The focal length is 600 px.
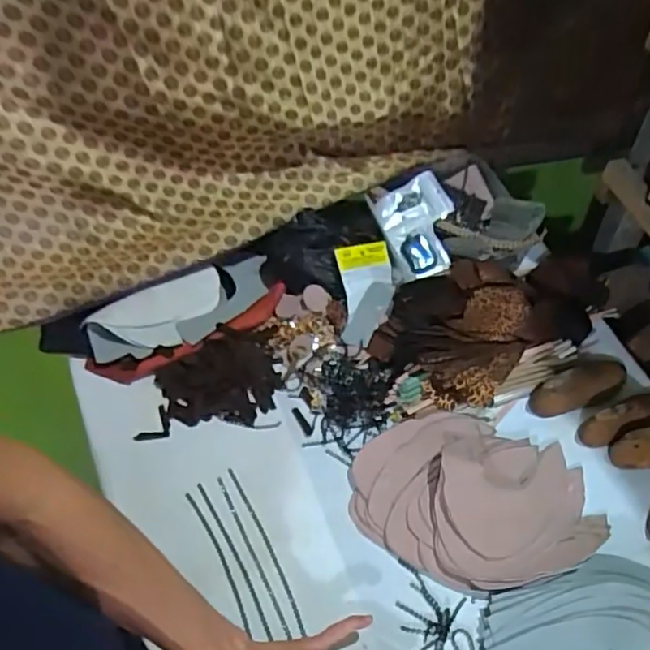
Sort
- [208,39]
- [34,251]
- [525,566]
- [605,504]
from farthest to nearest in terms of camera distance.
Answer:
1. [34,251]
2. [208,39]
3. [605,504]
4. [525,566]

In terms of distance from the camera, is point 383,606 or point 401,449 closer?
point 383,606

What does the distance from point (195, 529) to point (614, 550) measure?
46.9cm

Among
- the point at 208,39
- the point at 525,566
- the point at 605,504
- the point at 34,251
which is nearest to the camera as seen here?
the point at 525,566

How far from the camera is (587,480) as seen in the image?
67.6cm

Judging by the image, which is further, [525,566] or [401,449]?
[401,449]

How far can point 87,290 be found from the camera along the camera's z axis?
0.829 m

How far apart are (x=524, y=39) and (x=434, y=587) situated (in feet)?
2.455

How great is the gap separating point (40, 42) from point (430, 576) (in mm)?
710

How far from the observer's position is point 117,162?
87.1 cm

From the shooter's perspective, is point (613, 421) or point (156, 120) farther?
point (156, 120)

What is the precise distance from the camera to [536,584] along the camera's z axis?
56.5 centimetres

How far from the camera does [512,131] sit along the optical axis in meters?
1.048

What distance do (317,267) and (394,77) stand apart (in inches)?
11.09

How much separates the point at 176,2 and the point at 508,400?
1.913ft

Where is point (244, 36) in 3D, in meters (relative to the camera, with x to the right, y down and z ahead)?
(-0.085, -0.318, 0.790)

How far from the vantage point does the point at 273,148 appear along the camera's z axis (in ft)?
3.084

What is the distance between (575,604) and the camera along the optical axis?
0.539 meters

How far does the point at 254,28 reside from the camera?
0.787 metres

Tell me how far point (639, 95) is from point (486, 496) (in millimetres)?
695

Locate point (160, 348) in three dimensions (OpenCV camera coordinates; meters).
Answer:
(-0.207, 0.041, 0.809)

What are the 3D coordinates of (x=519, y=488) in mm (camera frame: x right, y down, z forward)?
(230, 195, 663)

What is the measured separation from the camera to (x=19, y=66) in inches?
29.58
